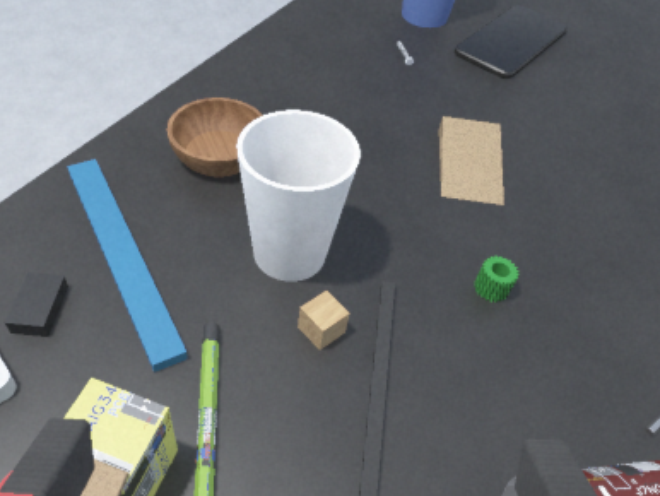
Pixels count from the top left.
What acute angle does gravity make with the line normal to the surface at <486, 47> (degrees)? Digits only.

0

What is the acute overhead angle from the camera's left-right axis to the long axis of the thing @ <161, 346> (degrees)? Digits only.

60

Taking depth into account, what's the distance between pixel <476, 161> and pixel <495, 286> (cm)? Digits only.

14.8

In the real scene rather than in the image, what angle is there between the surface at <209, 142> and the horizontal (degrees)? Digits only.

0

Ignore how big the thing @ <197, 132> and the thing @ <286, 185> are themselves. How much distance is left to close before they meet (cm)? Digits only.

5.4

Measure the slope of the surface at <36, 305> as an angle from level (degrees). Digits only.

0

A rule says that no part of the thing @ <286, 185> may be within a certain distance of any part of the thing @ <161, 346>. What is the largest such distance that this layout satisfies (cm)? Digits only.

7.4

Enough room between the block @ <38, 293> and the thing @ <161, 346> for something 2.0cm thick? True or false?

true

